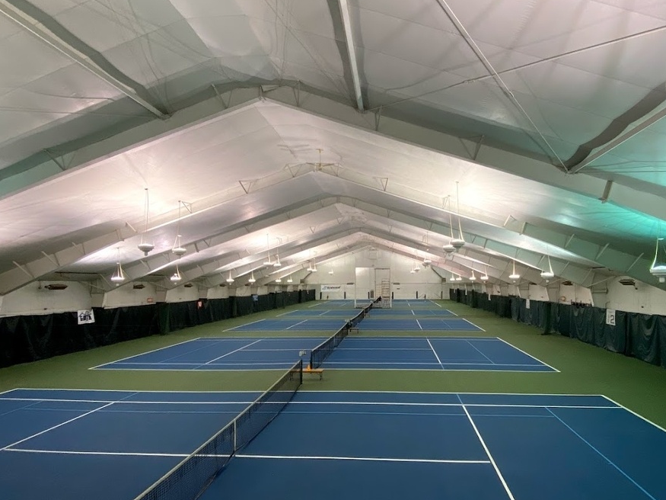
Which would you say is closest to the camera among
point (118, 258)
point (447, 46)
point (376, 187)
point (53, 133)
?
point (447, 46)

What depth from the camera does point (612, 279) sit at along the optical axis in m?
20.4

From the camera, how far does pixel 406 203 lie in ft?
61.5

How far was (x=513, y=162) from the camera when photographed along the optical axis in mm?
9756

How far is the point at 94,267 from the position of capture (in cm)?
2220

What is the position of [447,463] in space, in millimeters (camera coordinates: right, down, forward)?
(1996, 3697, 7243)

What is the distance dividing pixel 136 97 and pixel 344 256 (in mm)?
53317

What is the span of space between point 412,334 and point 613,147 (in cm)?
1992

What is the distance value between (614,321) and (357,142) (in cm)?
1469

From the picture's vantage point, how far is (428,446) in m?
8.07

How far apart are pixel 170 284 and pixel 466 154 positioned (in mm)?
24935

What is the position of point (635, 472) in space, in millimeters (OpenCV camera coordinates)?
(4941, 3631, 6518)

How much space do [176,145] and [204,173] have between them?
2.45 metres

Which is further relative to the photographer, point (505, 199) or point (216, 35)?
point (505, 199)

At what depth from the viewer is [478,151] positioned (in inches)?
391

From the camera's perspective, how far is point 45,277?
21.6 metres

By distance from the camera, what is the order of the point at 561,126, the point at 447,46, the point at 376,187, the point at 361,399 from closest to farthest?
the point at 447,46 → the point at 561,126 → the point at 361,399 → the point at 376,187

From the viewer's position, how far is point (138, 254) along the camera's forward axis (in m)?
21.7

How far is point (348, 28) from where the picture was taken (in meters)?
6.37

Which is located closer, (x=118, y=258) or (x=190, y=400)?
(x=190, y=400)

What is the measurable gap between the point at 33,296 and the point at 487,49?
73.5 ft

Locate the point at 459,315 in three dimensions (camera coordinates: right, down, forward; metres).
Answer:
(11.48, 5.96, 38.33)

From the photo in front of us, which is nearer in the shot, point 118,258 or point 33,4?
point 33,4
